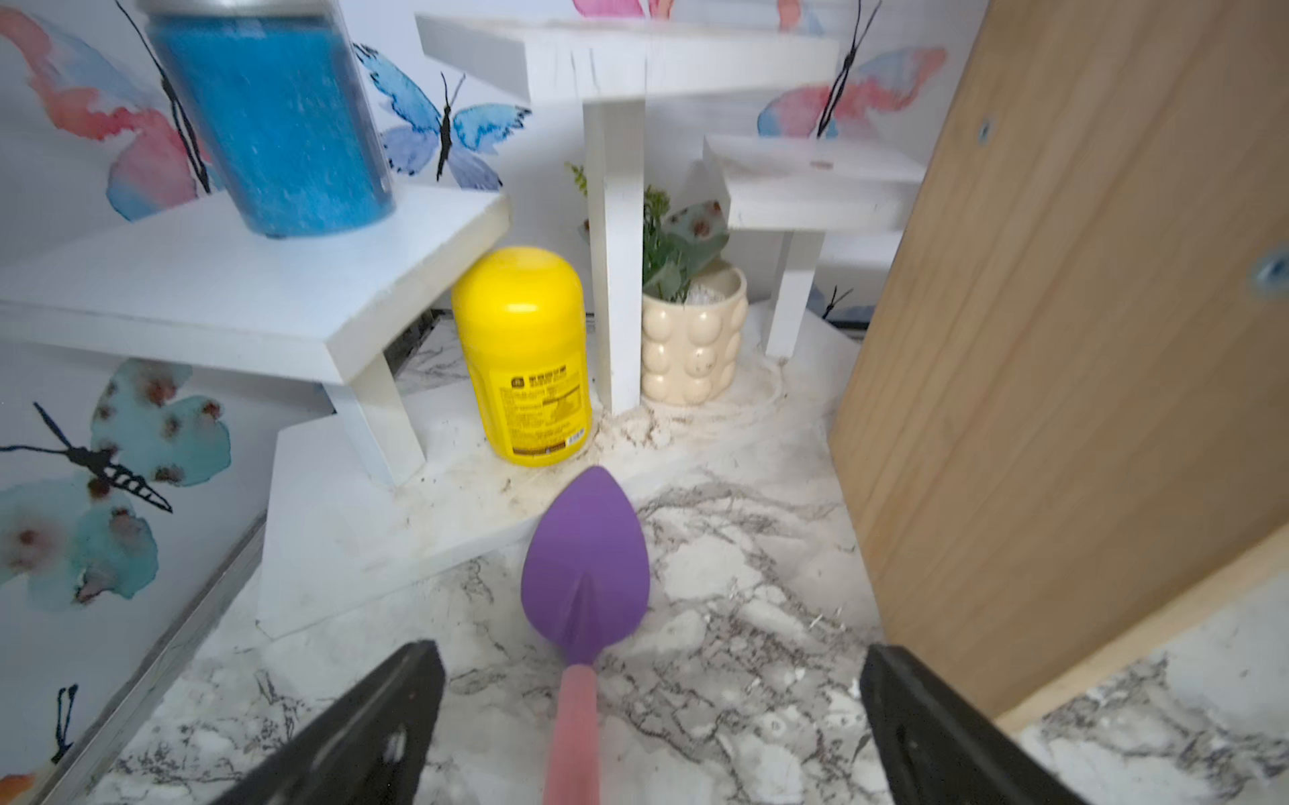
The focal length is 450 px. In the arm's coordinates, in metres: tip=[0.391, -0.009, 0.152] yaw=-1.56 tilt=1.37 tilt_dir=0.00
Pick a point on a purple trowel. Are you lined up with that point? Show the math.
Purple trowel: pixel (586, 564)
Going straight down, the gripper lands: below the image
Error right in the image ≈ -0.031 m
Error up in the image ≈ 0.104 m
Image right, in the arm's axes = (cos(yaw), sin(yaw)) = (cos(-1.56), sin(-1.56)) = (0.011, -1.000)
Image up, in the arm's axes = (-sin(yaw), cos(yaw)) = (1.000, 0.011)
Move = error right · image right + error up · image up = -0.031 · (0.011, -1.000) + 0.104 · (1.000, 0.011) = (0.104, 0.032) m
Target = tip + move = (0.391, -0.009) + (0.104, 0.032) = (0.495, 0.023) m
Distance to move = √(0.104² + 0.032²) = 0.109 m
Lined up (within 0.02 m)? 0.109 ≥ 0.02, so no
